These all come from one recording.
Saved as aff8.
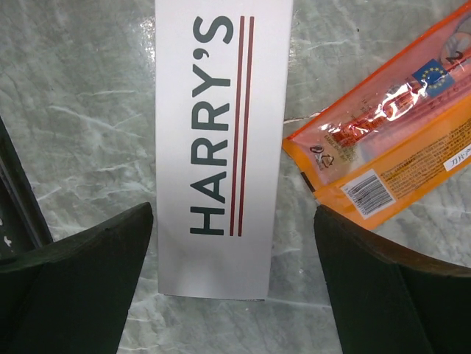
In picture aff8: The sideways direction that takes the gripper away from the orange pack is left.
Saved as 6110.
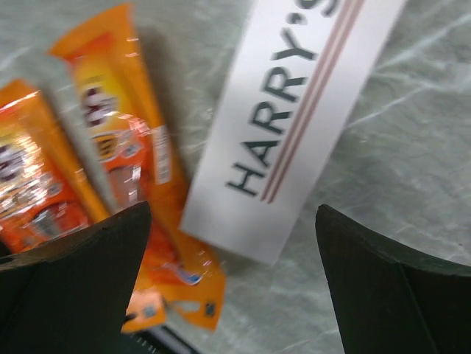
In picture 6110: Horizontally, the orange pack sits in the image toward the left.
